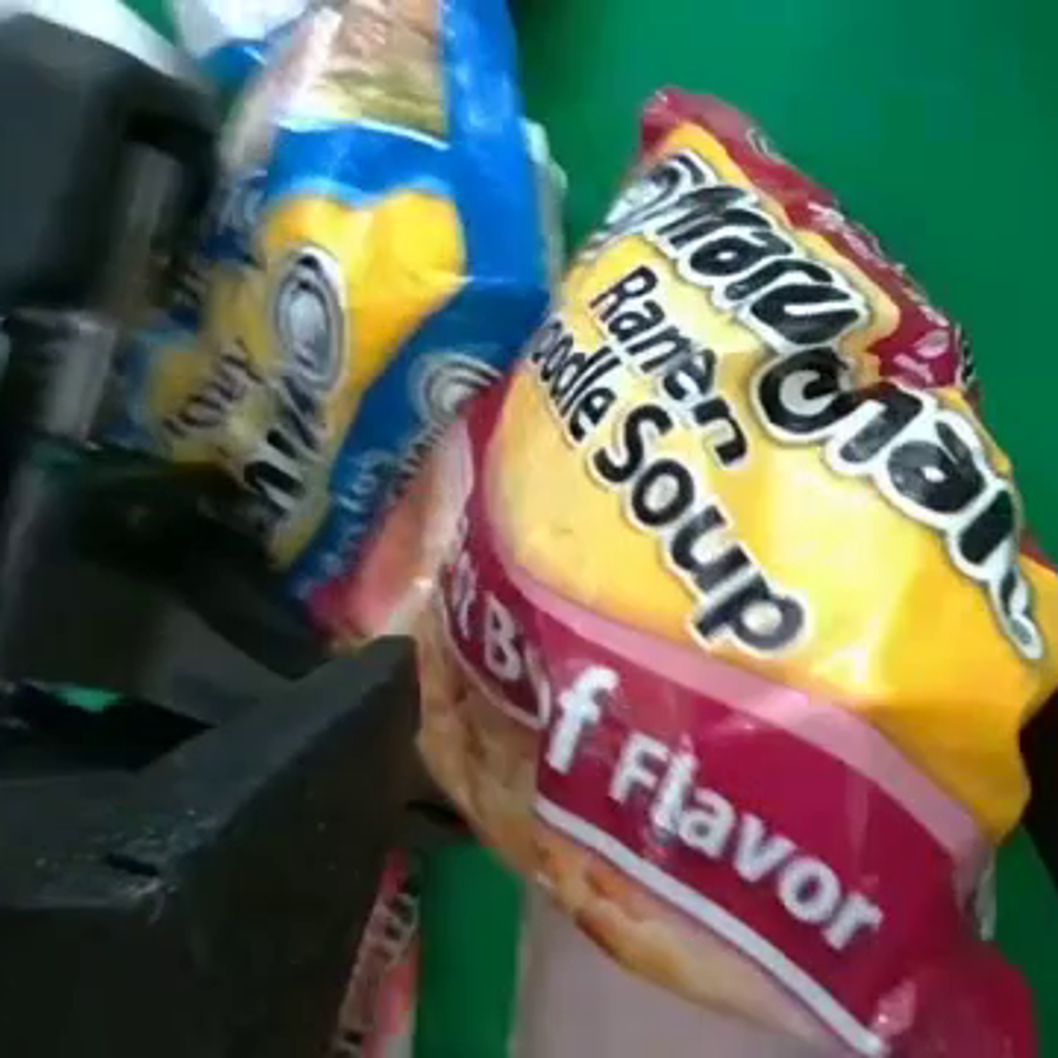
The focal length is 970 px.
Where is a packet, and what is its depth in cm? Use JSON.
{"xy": [733, 606], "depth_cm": 8.6}
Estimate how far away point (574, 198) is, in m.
0.198
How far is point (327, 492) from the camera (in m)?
0.151
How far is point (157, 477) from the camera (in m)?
0.148
